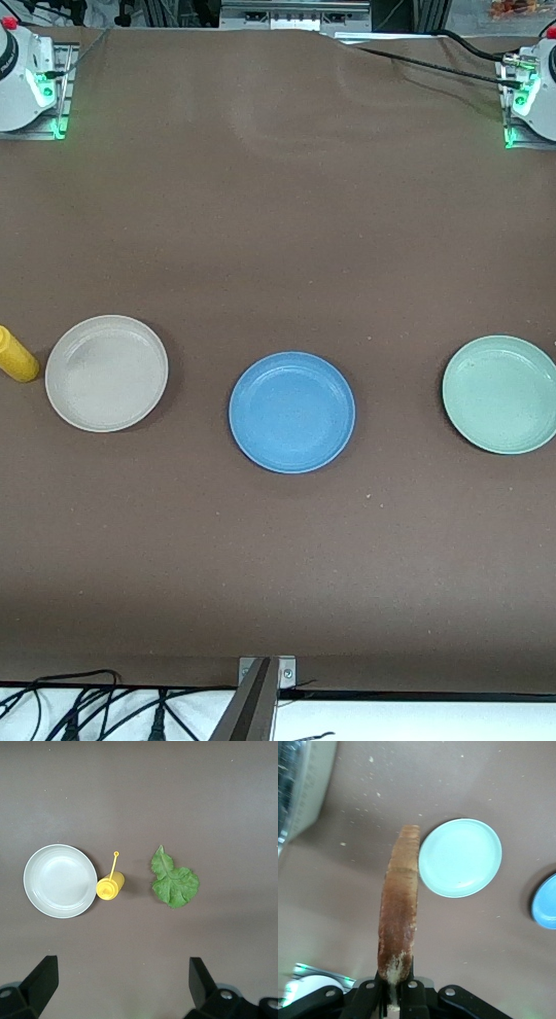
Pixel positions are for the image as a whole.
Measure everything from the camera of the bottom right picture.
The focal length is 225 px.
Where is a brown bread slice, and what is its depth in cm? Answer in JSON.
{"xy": [398, 914], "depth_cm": 11.3}
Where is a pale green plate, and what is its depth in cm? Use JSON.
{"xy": [459, 858], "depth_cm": 54.7}
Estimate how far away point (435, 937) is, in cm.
66.1
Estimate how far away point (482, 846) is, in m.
0.536
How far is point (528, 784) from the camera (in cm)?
48.6
